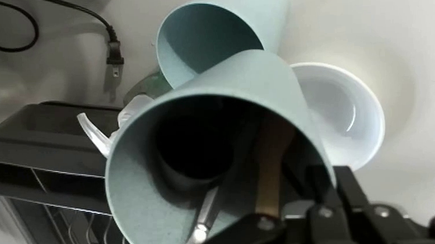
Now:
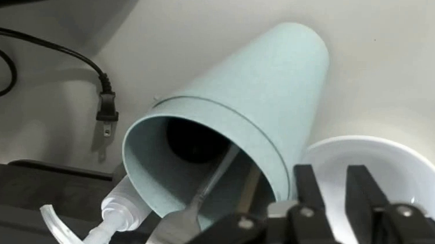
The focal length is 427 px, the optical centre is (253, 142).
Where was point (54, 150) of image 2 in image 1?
[73, 93]
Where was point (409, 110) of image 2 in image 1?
[347, 41]
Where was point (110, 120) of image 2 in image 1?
[117, 63]
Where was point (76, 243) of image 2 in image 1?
[104, 138]
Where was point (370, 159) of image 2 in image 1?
[322, 82]
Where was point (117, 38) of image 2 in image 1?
out of view
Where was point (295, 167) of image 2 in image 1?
moved
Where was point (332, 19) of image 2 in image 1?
out of view
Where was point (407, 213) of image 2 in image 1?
on the gripper
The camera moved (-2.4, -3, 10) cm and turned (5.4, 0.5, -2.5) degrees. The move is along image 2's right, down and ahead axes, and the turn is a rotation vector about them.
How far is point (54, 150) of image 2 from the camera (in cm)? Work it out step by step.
In image 1: (73, 93)
Lens distortion: small
Without the rotation = (73, 93) rotated by (-5.4, -0.5, 2.5) degrees = (71, 125)
Shift in y = 125 − 150 = -25 px
Pixels from centre = 125 − 142 = -17 px
Depth = (focal length × move down − pixels from centre × move ahead) ÷ shift = (427 × (-3) − (-17) × 10) ÷ (-25) = (-1281 − (-170)) ÷ (-25) = -1111 ÷ (-25) = 44.4 cm
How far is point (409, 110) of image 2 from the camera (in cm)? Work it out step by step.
In image 1: (347, 41)
Lens distortion: small
Without the rotation = (347, 41) rotated by (-5.4, -0.5, 2.5) degrees = (345, 87)
Shift in x = 345 − 409 = -64 px
Pixels from centre = 345 − 253 = 92 px
Depth = (focal length × move right − pixels from centre × move ahead) ÷ shift = (427 × (-2.4) − 92 × 10) ÷ (-64) = (-1024.8 − 920) ÷ (-64) = -1944.8 ÷ (-64) = 30.4 cm
